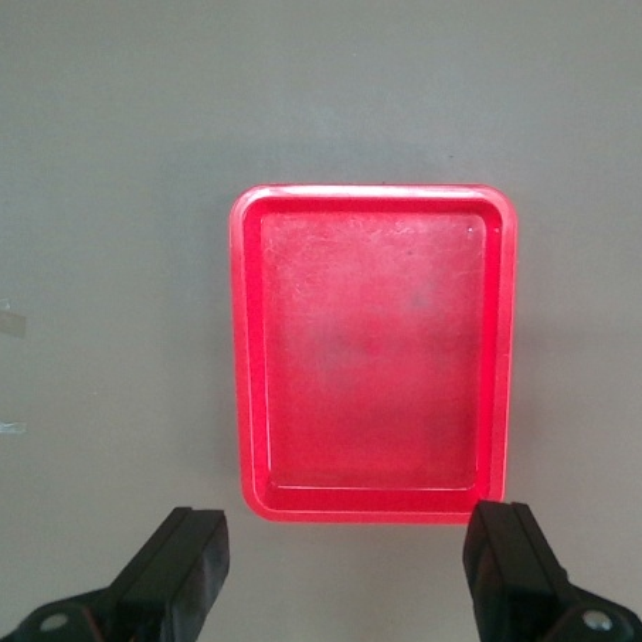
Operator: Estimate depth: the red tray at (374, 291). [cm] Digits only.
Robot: 54.3
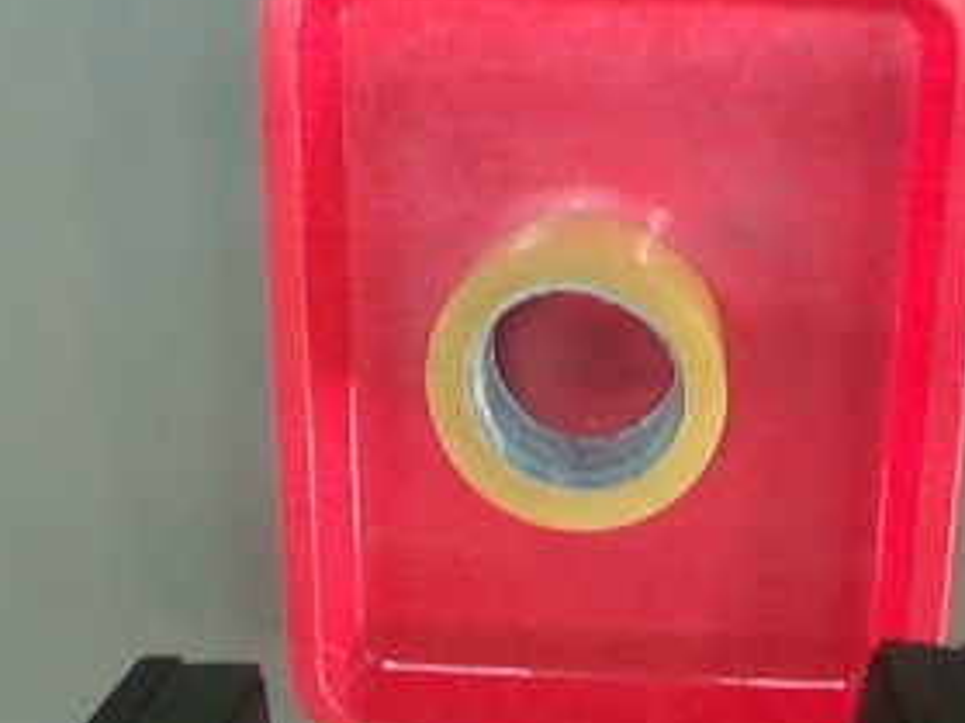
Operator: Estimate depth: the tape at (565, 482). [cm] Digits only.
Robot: 50.8
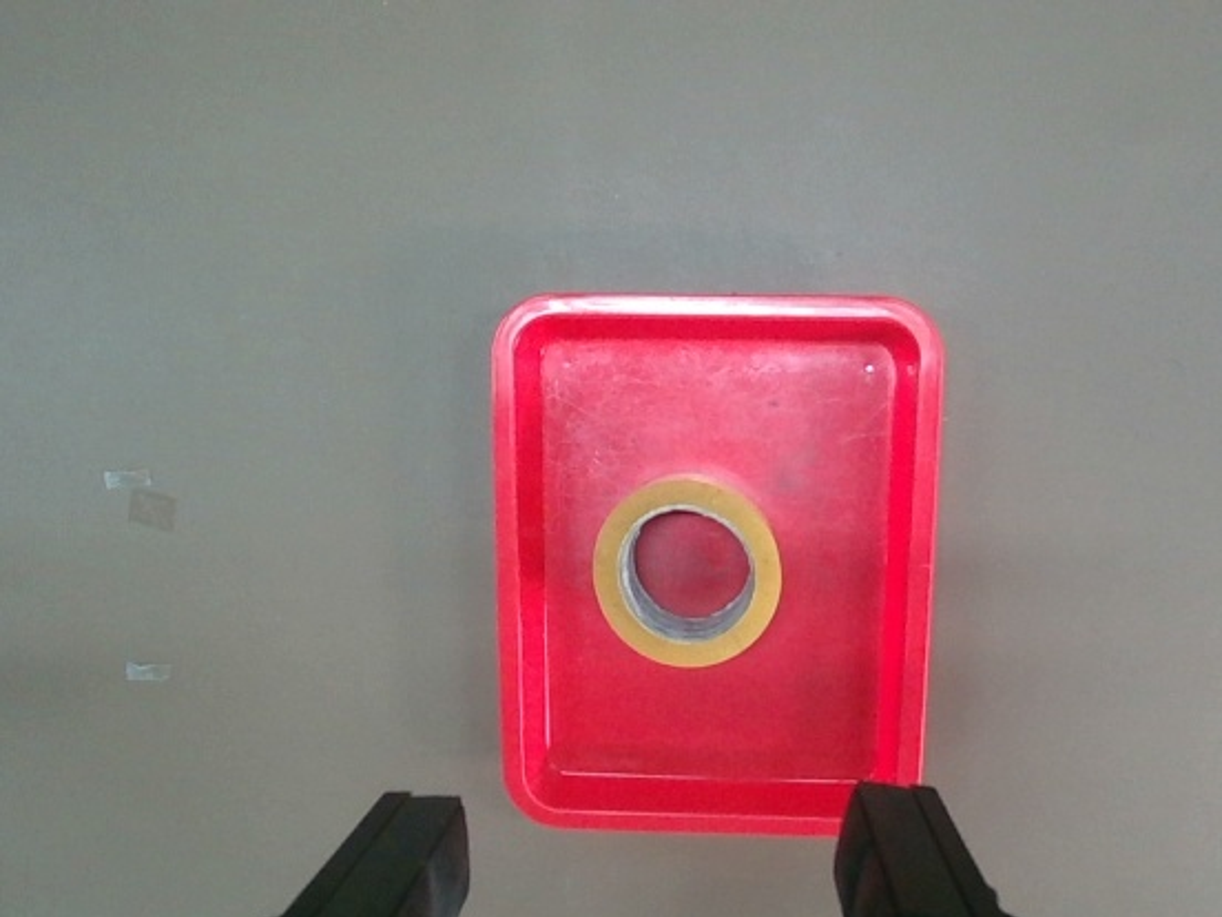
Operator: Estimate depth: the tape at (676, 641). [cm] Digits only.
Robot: 50.7
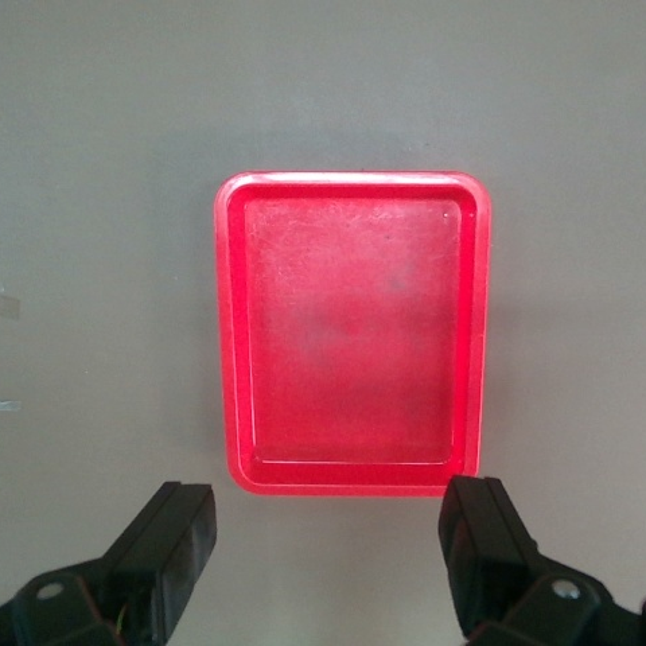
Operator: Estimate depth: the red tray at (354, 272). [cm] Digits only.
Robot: 53.7
